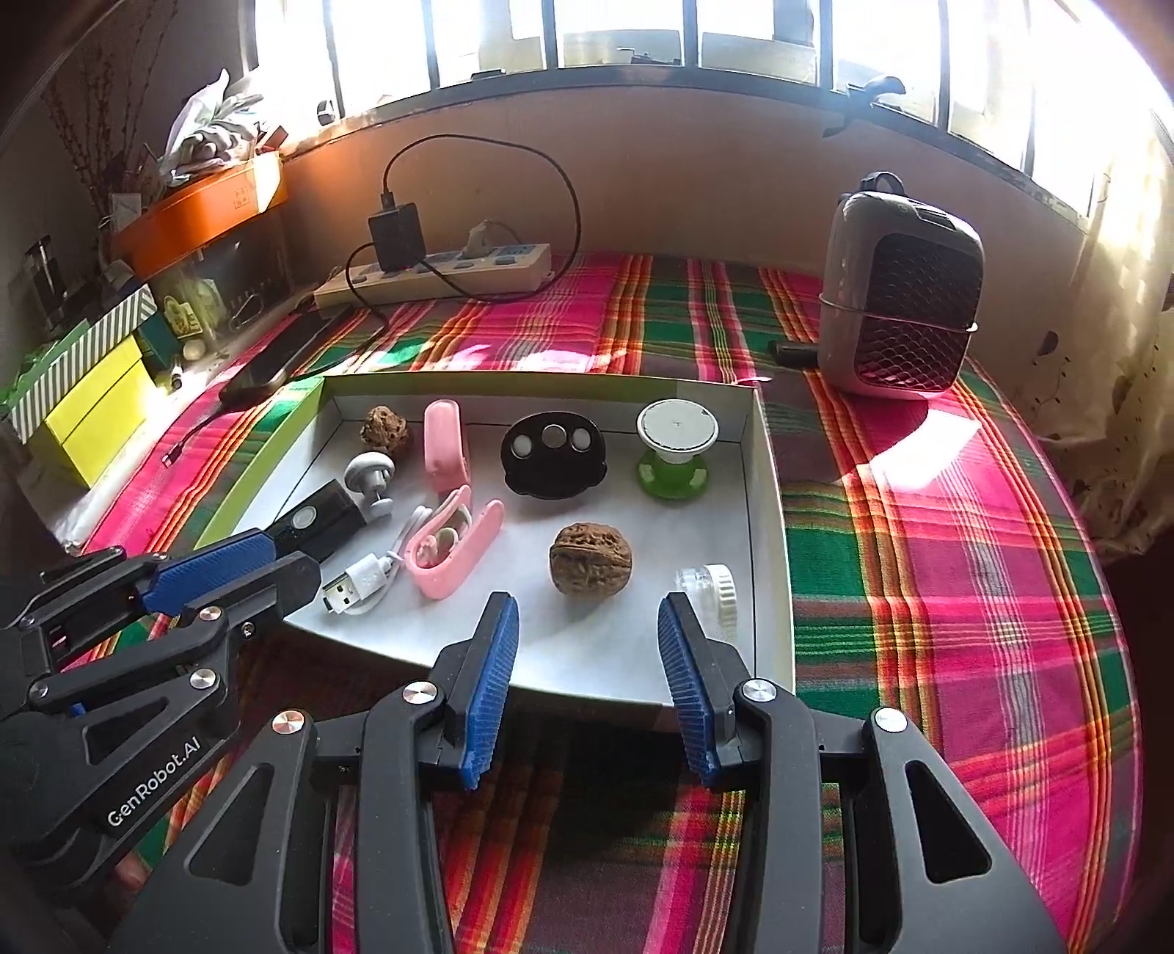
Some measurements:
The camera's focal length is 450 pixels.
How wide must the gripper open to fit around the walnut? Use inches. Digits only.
1.2
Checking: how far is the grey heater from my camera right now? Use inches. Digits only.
7.5
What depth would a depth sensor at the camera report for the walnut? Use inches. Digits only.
6.1
